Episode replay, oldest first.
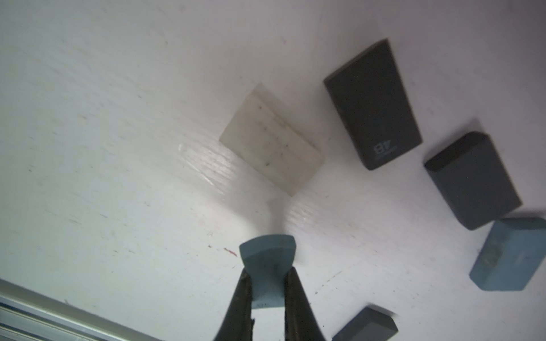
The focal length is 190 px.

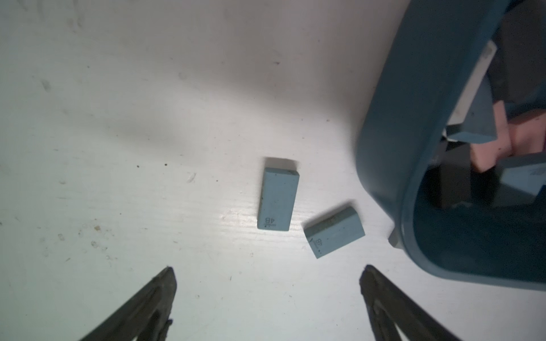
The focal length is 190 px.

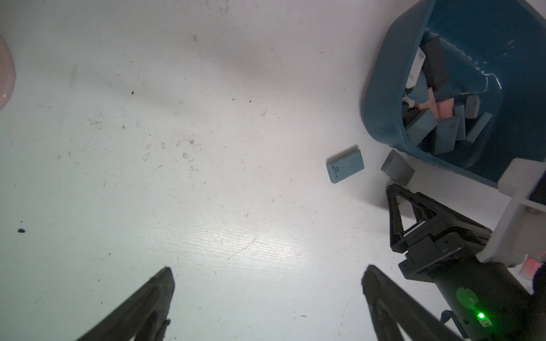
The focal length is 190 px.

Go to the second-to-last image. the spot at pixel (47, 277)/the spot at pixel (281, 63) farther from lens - The spot at pixel (47, 277)
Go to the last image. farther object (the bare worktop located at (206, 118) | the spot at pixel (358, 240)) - The spot at pixel (358, 240)
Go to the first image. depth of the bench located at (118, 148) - 9.7 centimetres
